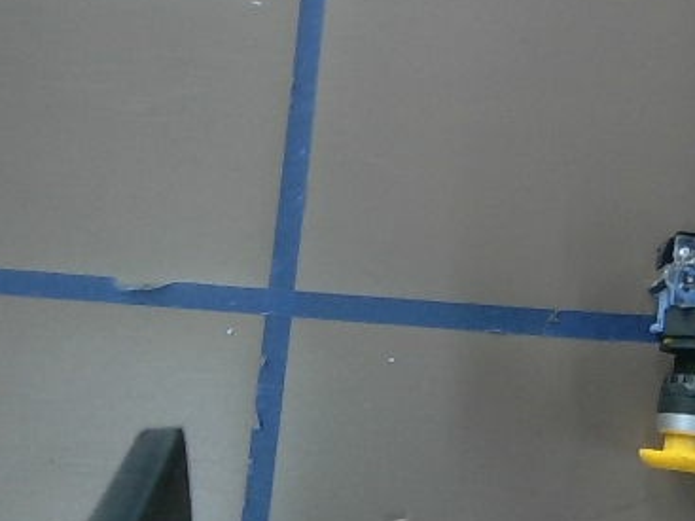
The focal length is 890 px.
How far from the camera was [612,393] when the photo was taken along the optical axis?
311 mm

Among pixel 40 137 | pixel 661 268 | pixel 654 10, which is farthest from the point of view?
pixel 40 137

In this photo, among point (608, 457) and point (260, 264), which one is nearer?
point (608, 457)

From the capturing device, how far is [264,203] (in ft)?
1.093

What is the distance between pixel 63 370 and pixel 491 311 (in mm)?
160

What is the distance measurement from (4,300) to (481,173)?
18.6 centimetres

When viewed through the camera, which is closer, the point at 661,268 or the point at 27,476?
the point at 661,268

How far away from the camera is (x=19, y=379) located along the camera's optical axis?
336mm

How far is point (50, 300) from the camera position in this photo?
1.109 ft

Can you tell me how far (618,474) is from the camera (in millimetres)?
308

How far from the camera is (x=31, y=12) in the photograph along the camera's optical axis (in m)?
0.353

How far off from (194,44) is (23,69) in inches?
2.70

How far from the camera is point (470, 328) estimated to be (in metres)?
0.319

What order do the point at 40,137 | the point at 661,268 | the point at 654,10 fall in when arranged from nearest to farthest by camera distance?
the point at 661,268
the point at 654,10
the point at 40,137

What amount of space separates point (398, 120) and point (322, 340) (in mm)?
87

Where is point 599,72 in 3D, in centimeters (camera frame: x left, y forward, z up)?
(-9.4, 32.5, 7.0)

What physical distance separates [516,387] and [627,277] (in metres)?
0.056

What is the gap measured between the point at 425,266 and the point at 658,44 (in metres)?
0.120

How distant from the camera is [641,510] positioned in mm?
305

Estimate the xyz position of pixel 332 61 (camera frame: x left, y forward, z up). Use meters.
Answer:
(0.006, 0.337, 0.076)

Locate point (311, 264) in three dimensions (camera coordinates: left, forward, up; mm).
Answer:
(13, 328, -1)

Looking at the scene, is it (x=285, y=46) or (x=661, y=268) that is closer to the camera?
(x=661, y=268)

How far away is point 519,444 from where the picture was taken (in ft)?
1.025
